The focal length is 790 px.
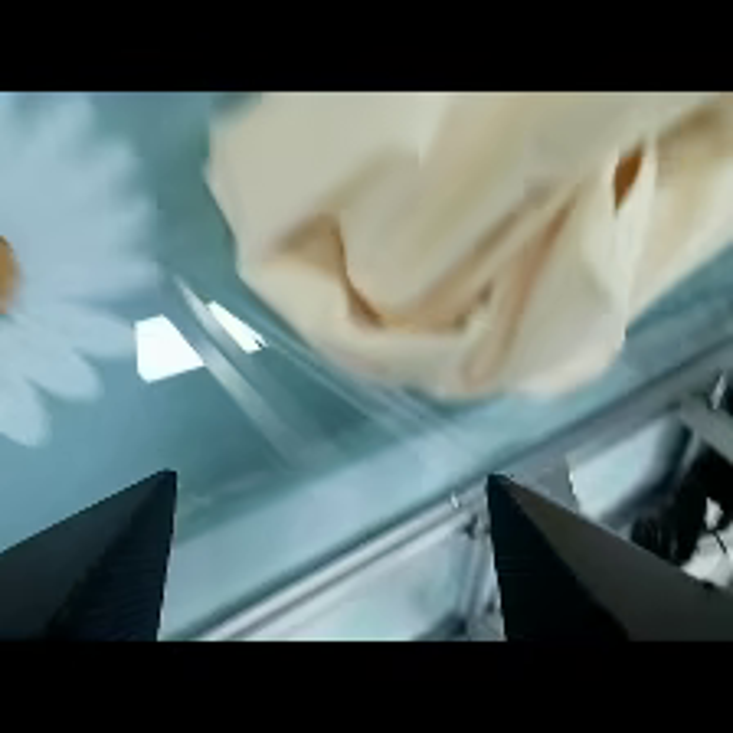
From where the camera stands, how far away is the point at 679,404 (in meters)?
0.523

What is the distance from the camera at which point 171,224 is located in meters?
0.234

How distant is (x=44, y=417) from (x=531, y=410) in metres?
0.267

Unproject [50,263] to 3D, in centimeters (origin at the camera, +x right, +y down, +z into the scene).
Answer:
(-8.0, -3.2, 21.5)

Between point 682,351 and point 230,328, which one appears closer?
point 230,328

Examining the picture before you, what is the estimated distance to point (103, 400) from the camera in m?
0.246

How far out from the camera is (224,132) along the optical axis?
0.754 ft

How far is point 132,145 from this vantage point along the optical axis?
217 mm

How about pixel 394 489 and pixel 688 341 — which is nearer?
pixel 394 489

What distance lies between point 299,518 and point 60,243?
0.166 meters

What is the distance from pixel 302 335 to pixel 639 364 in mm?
279

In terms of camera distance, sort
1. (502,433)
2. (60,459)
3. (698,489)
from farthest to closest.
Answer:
(698,489) → (502,433) → (60,459)

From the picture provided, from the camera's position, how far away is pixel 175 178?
0.229 meters

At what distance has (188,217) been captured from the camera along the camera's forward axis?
0.778ft

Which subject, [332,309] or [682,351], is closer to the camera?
[332,309]

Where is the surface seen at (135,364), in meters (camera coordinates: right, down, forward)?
(-0.065, -0.005, 0.248)

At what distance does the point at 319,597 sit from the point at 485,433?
0.386 ft

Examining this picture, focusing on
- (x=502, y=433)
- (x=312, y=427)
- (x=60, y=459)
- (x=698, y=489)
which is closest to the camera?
(x=60, y=459)

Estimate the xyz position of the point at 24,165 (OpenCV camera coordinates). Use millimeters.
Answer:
(-81, -55, 201)

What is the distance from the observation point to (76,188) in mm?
212

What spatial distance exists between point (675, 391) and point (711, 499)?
0.158 m

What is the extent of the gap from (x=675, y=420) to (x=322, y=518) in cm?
31.7

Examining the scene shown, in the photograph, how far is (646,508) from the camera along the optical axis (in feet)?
2.019
